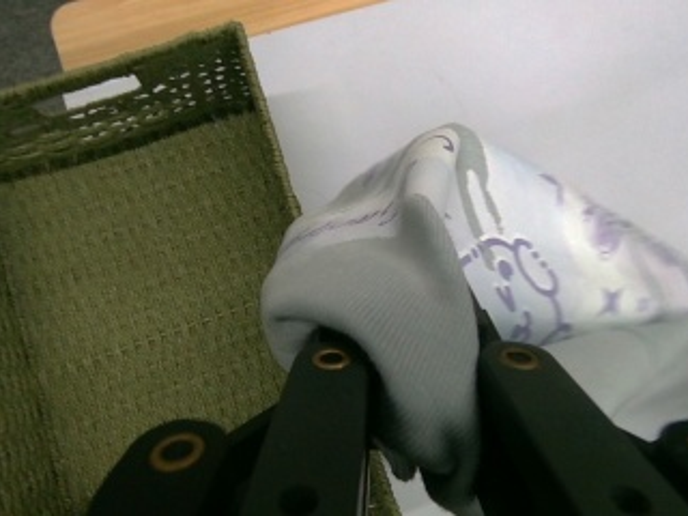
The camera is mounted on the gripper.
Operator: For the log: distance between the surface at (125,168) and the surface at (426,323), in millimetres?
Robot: 416
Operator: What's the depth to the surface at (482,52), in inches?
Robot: 18.7
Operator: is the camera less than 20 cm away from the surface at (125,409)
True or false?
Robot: False
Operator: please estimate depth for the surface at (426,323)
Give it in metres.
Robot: 0.079
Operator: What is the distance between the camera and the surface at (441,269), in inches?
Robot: 3.4
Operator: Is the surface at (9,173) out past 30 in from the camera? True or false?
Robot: False
